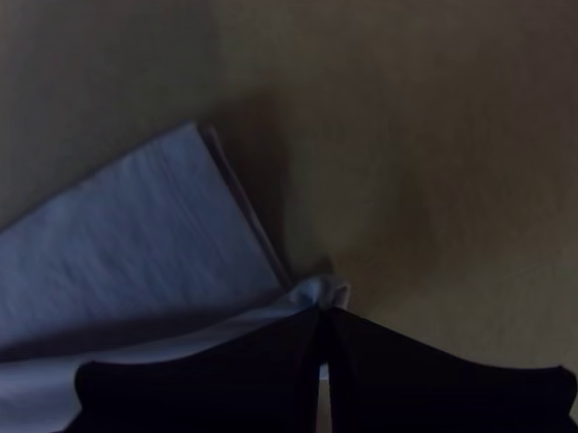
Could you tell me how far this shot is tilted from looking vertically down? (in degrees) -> 8°
